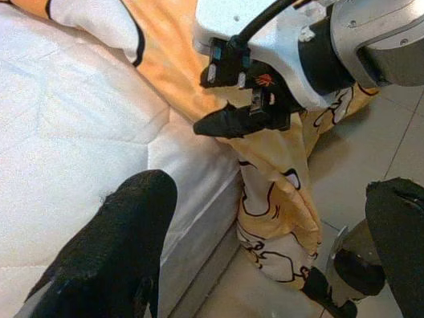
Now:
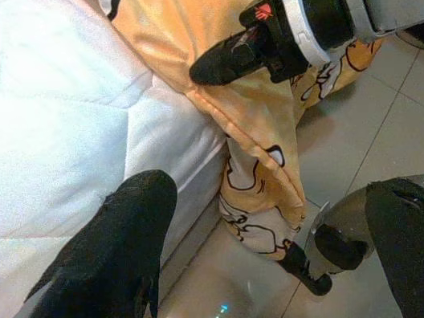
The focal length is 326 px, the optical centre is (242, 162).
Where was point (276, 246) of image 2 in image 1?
[294, 275]
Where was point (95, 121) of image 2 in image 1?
[118, 157]
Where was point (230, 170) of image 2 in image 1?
[245, 197]
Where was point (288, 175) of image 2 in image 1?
[303, 198]
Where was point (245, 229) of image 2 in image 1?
[263, 256]
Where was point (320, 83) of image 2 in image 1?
[333, 109]
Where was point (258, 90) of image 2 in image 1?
hidden
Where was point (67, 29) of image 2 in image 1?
[94, 76]
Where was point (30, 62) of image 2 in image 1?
[63, 107]
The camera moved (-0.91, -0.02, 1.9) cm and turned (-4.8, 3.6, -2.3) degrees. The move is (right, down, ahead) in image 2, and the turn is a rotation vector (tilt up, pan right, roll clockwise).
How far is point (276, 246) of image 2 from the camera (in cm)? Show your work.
In image 1: (294, 275)
Lens distortion: small
Without the rotation = (294, 275) rotated by (4.8, -3.6, 2.3) degrees = (268, 246)
Parallax in x = 268 - 276 = -8 px, too small to triangulate
Estimated depth ≈ 60.6 cm
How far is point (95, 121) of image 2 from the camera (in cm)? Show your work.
In image 1: (118, 157)
Lens distortion: small
Without the rotation = (118, 157) rotated by (4.8, -3.6, 2.3) degrees = (94, 124)
Parallax in y = 124 - 121 = 3 px, too small to triangulate
Estimated depth ≈ 25.8 cm
